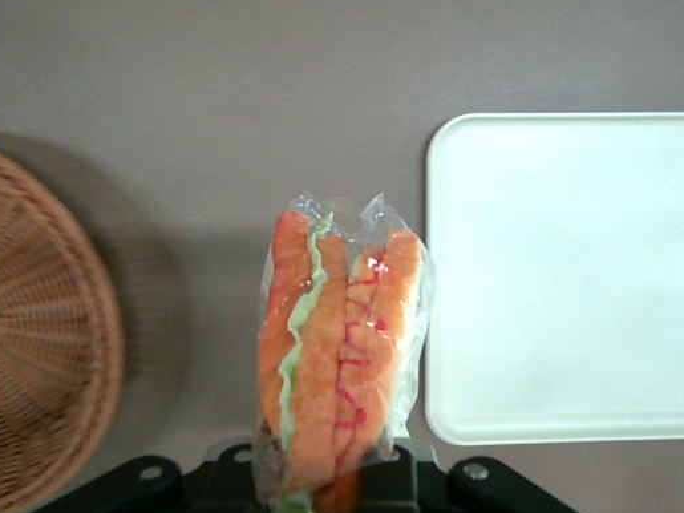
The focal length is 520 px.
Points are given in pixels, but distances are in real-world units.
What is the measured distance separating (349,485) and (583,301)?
1.164ft

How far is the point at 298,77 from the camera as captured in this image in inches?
15.09

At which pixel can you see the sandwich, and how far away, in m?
(336, 344), 0.128 m

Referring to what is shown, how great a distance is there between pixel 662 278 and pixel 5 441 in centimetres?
54.4

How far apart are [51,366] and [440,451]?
320mm

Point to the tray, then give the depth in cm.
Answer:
(619, 271), 39.9 cm

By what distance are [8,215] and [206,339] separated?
6.70 inches

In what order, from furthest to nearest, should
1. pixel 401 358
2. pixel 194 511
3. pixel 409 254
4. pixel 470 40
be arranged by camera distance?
pixel 470 40
pixel 409 254
pixel 401 358
pixel 194 511

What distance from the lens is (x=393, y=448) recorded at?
0.118 m

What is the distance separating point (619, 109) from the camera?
378 millimetres

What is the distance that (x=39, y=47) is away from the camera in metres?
0.385

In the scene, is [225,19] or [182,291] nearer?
[225,19]

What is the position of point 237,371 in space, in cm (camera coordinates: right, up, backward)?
(-8.5, -9.4, -42.6)

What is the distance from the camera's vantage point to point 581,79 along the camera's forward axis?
37.6cm

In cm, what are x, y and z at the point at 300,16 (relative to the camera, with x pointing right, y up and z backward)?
(-3.0, 17.5, -37.6)

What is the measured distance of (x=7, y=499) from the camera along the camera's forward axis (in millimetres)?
398

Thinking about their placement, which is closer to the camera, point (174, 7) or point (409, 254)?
point (409, 254)

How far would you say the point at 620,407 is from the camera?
0.419 meters

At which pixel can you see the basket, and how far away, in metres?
(7, 350), 0.410 metres

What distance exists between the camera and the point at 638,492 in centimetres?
43.5
